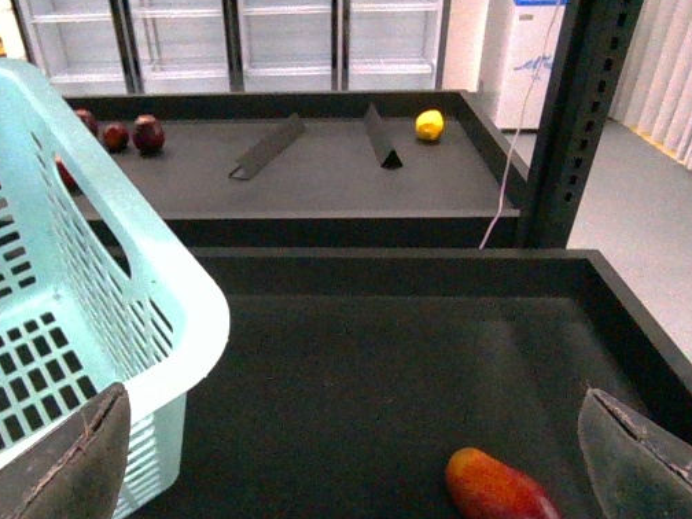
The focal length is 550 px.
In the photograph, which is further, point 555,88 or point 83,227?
point 555,88

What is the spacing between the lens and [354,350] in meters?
0.713

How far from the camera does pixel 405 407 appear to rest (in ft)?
2.102

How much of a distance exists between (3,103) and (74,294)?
0.499 ft

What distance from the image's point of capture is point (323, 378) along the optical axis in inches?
25.98

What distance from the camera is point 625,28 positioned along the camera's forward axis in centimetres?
66.6

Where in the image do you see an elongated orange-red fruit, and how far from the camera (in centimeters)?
(504,503), 47.4 centimeters

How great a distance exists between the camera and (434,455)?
58.0 centimetres

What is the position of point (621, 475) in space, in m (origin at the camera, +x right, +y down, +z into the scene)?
(0.045, 0.035, 0.090)

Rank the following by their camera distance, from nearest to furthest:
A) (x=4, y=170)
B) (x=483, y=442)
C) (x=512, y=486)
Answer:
(x=4, y=170) → (x=512, y=486) → (x=483, y=442)

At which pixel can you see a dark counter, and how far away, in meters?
(352, 346), 0.720 meters

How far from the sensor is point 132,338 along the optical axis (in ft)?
1.102

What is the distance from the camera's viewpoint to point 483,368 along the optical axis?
703mm

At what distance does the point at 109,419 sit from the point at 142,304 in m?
0.199

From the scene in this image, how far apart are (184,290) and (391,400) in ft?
1.509

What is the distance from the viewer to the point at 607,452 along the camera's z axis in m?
0.093

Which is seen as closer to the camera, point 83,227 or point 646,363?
point 83,227

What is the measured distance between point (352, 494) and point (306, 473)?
5.1 centimetres

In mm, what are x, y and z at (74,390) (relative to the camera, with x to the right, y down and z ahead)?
(-201, 97, 387)
